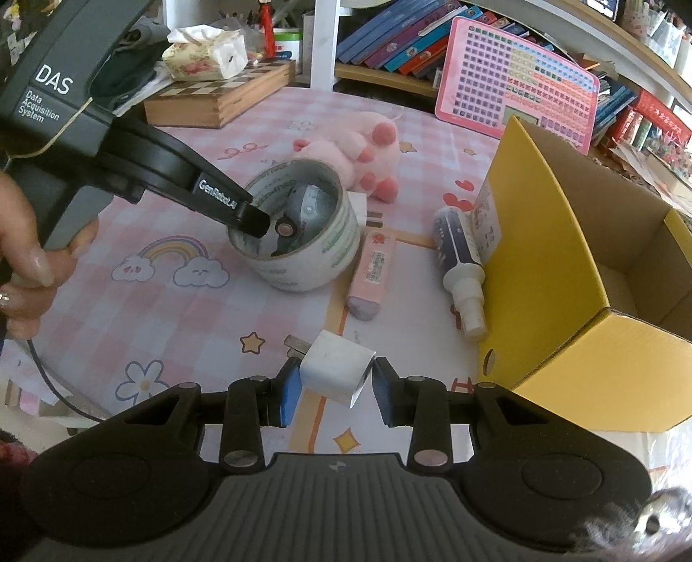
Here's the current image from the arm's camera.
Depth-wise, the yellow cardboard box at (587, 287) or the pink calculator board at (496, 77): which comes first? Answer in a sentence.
Comparing the yellow cardboard box at (587, 287) and the pink calculator board at (496, 77), the smaller distance from the camera belongs to the yellow cardboard box.
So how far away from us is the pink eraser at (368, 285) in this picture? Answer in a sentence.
The distance from the camera to the pink eraser at (368, 285) is 21.8 cm.
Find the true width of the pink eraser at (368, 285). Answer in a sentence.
To grasp the pink eraser at (368, 285), the gripper must open about 2.1 cm.
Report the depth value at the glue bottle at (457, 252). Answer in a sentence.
The glue bottle at (457, 252) is at a depth of 22.6 cm.
